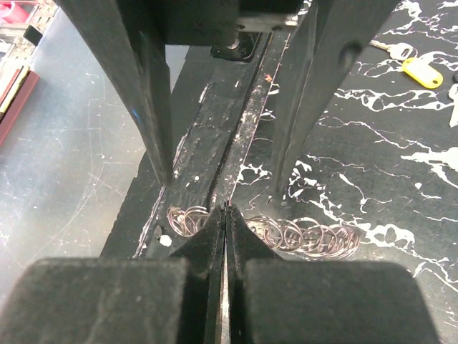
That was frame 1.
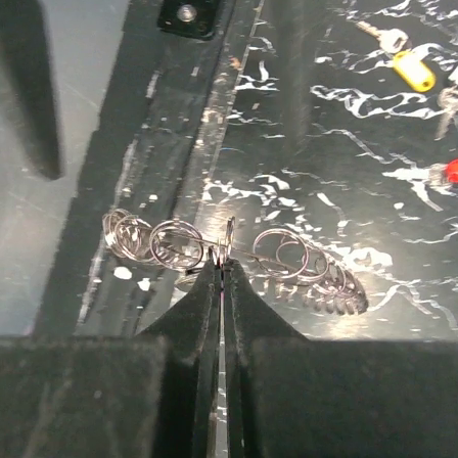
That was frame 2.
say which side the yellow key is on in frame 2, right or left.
right

